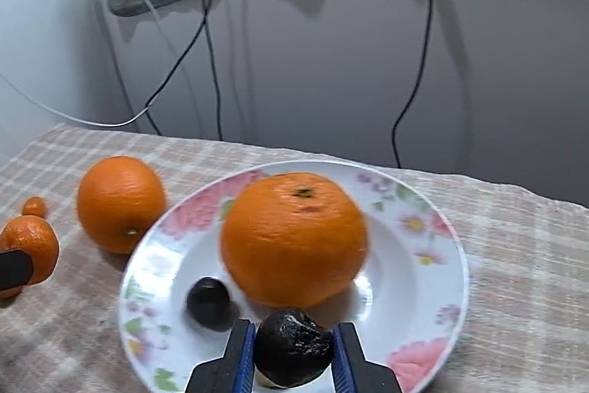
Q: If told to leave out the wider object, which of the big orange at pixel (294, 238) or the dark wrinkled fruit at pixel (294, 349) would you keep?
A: the dark wrinkled fruit
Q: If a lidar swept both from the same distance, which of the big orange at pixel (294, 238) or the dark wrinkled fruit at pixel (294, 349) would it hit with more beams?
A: the big orange
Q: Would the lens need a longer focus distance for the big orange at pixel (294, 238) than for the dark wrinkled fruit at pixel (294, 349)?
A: yes
